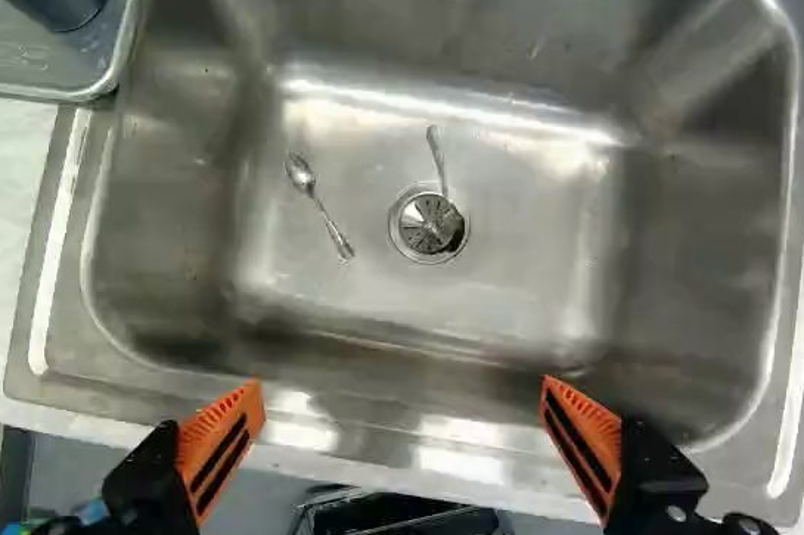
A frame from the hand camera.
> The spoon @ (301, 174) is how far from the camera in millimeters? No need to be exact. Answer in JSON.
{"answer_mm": 474}
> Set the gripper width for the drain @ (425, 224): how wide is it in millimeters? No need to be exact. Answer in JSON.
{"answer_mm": 108}
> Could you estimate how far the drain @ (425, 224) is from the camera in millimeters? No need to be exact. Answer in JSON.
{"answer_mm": 486}
